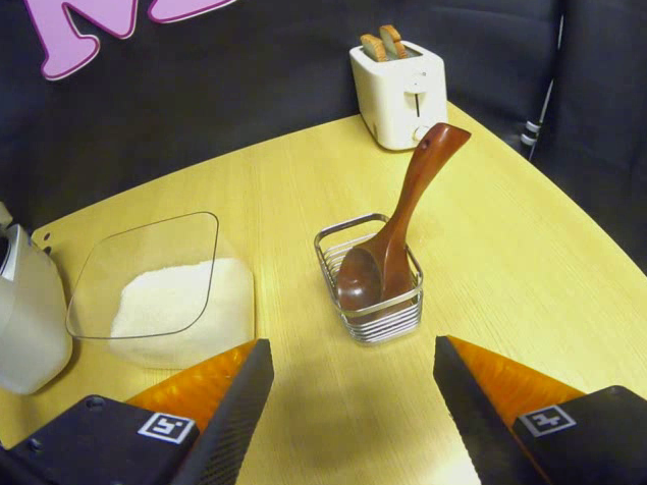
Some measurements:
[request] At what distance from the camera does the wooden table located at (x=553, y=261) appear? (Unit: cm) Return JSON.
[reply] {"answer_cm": 31.7}
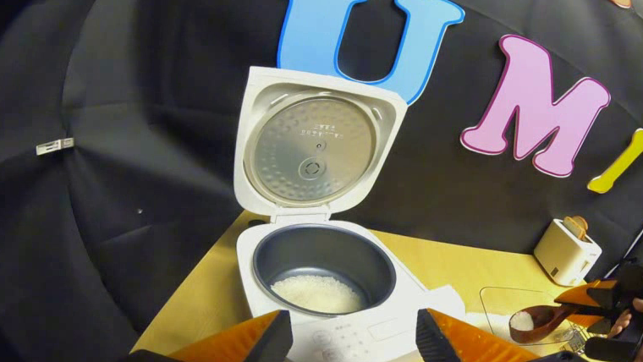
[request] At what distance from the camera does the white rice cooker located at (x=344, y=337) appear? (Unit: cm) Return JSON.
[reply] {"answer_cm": 19.8}
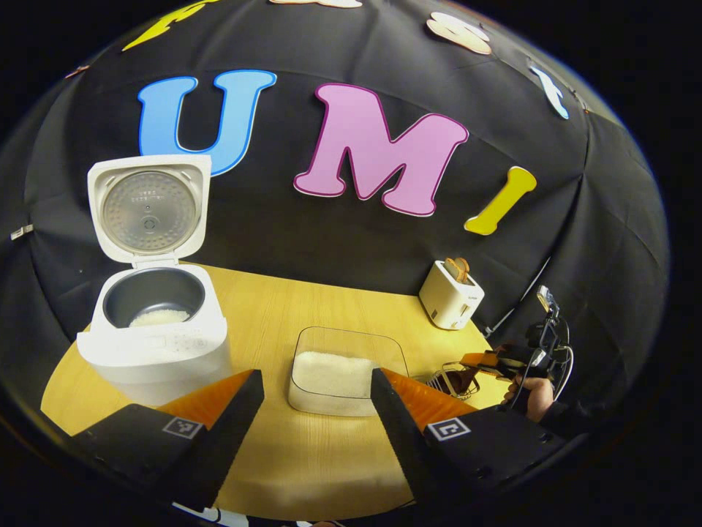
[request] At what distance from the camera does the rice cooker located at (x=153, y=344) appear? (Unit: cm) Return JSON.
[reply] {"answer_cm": 18.8}
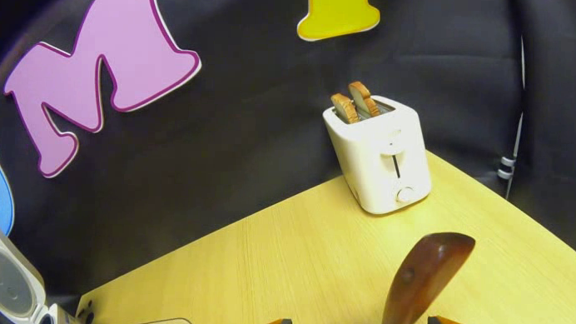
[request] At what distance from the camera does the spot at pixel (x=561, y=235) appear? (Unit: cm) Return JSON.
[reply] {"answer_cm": 36.2}
